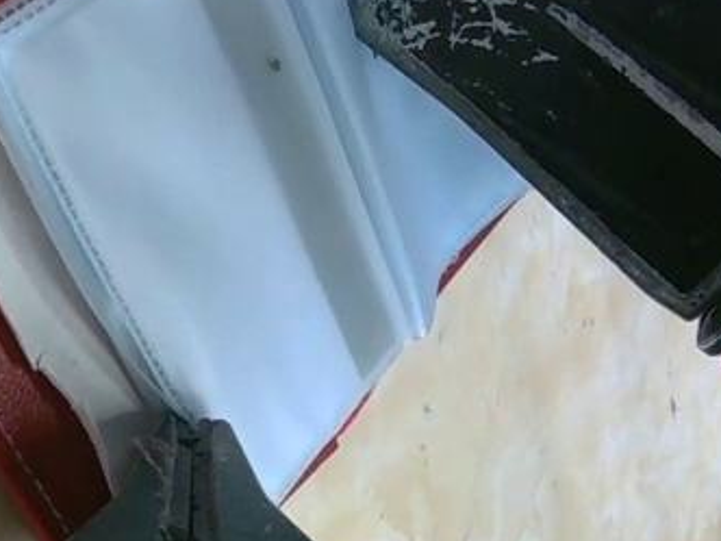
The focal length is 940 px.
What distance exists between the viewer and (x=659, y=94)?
159 mm

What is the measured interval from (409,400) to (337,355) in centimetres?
3.9

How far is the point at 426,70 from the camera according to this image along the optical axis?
176 mm

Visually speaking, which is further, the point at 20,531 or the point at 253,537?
the point at 20,531

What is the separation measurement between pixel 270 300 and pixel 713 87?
0.078 metres

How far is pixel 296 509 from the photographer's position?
0.181m

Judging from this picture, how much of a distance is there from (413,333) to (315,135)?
0.050m

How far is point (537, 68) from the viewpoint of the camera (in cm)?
16.8

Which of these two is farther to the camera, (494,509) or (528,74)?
(494,509)

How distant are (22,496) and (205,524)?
4.2 cm

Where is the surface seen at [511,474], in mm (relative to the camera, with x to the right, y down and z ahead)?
(38, 53, 252)

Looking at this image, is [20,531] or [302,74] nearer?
[20,531]

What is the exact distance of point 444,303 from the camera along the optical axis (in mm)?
225

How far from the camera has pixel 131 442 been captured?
0.141 metres

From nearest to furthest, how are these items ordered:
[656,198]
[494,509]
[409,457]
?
[656,198], [409,457], [494,509]

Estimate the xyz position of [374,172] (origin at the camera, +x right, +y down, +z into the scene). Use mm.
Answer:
(2, -19, 185)

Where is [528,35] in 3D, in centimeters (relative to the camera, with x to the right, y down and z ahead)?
(2.7, -3.9, 16.7)

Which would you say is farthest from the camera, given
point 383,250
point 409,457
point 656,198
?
point 409,457

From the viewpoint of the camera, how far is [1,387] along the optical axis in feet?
0.409

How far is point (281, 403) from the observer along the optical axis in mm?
166

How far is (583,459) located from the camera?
0.287 m

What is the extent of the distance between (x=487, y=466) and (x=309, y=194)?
4.04 inches

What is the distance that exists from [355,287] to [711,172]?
6.3cm
